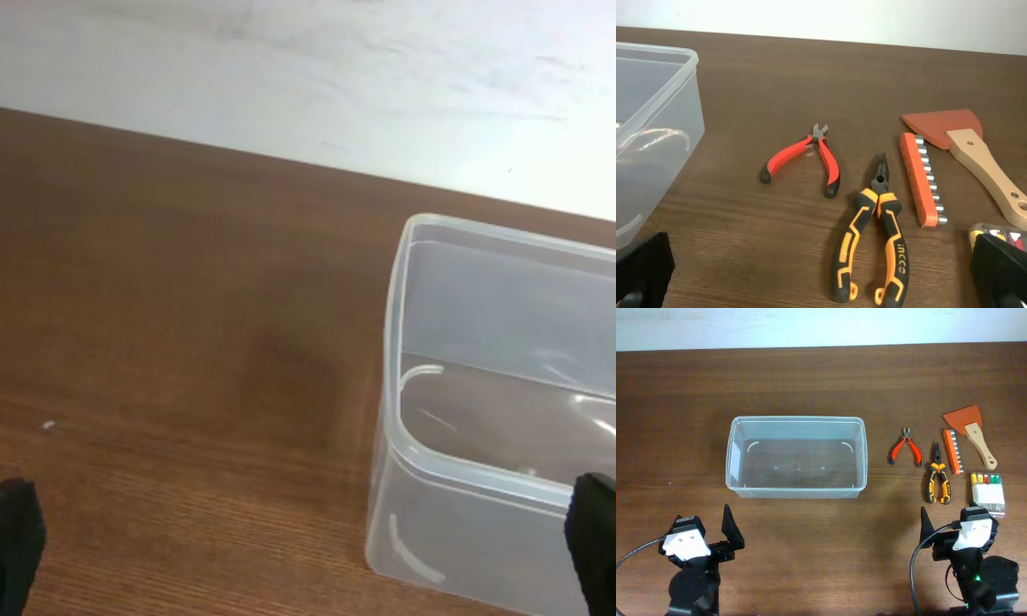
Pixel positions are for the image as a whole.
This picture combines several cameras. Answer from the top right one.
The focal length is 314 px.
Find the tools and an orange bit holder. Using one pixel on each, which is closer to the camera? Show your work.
Tools: at (845, 274), depth ≈ 22.4 cm
Orange bit holder: at (925, 181), depth ≈ 30.3 cm
Depths: 22.4 < 30.3
Answer: tools
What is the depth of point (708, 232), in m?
0.27
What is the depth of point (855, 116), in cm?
41.0
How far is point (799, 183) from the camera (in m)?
0.32
